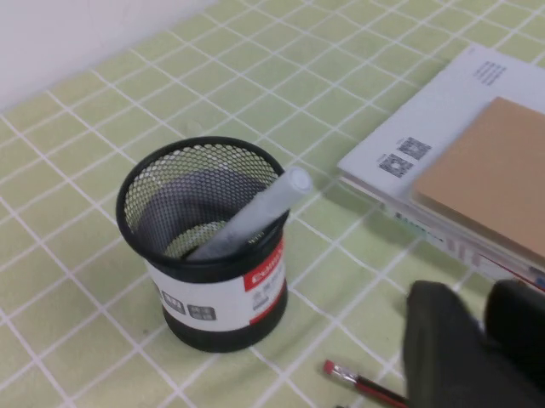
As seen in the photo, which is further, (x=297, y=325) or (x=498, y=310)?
(x=297, y=325)

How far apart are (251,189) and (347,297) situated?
9.8cm

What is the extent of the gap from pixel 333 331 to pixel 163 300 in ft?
0.36

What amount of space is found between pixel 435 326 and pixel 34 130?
0.46 m

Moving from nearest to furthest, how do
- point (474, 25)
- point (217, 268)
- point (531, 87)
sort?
point (217, 268)
point (531, 87)
point (474, 25)

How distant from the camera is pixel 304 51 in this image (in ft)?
1.75

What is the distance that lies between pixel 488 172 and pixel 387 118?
0.397ft

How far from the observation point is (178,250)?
1.091ft

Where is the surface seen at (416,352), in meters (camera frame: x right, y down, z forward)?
(0.030, 0.029, 0.106)

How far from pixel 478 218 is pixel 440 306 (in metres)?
0.26

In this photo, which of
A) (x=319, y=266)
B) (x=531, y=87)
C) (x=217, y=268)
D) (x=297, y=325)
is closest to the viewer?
(x=217, y=268)

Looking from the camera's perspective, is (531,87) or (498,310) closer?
(498,310)

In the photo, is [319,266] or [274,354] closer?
[274,354]

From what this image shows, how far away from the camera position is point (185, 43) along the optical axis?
1.813 ft

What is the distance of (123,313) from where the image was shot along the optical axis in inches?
13.52

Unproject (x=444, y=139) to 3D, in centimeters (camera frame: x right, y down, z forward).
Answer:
(13.8, -5.5, 40.4)

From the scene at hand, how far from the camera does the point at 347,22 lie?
56.4 cm

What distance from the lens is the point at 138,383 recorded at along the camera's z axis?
0.31 m

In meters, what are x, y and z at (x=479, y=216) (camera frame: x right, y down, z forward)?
(0.138, 0.004, 0.336)

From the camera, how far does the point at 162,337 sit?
0.33m

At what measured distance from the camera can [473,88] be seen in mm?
448

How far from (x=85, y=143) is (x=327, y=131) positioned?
213mm

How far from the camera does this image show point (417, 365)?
10.5cm
